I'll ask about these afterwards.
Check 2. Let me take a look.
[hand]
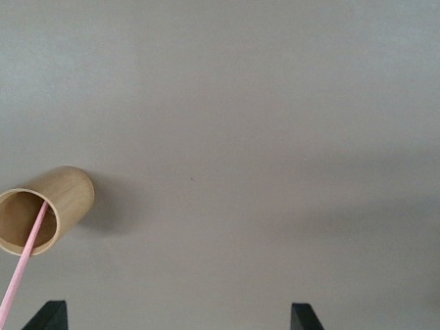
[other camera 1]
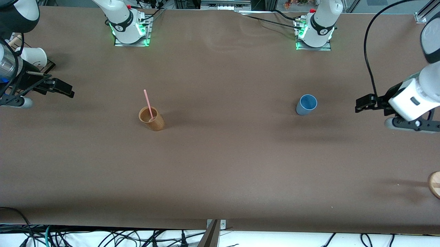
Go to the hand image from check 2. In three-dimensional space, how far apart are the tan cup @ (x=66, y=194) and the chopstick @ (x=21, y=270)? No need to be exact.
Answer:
Estimated: 0.10 meters.
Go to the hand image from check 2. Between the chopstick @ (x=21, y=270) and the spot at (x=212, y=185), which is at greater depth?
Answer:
The spot at (x=212, y=185), I'd say.
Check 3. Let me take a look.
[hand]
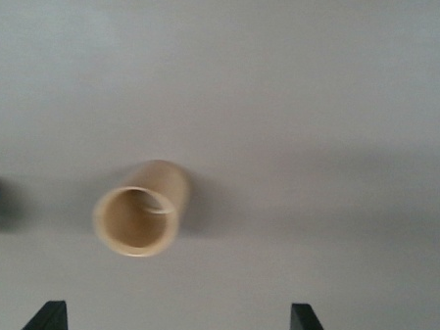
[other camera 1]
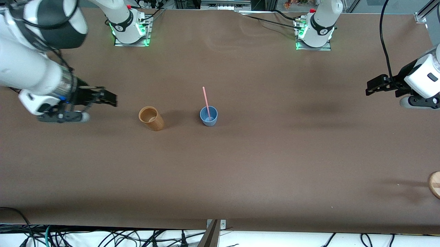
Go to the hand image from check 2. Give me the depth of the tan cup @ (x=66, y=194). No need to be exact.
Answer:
Depth: 0.45 meters.
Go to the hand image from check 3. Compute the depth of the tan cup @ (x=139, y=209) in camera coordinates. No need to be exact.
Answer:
I'd estimate 0.50 meters.
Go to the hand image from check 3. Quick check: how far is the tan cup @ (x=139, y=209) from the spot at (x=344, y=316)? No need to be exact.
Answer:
It comes to 0.33 meters.
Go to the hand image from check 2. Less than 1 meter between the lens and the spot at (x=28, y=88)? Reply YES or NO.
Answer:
YES
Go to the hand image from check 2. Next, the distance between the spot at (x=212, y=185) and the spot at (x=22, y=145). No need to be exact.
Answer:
Around 0.27 meters, point to point.
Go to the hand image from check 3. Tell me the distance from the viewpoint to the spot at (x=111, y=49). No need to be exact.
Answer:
That's 0.47 meters.
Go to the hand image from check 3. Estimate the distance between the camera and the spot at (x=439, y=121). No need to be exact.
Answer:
I'd say 0.48 meters.
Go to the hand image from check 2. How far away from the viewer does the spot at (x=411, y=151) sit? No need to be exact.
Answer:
About 0.52 meters.
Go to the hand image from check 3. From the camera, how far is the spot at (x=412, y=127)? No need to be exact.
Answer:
I'd say 0.48 meters.
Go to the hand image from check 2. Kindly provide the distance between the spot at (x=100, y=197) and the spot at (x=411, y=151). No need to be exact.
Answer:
I'd say 0.44 meters.
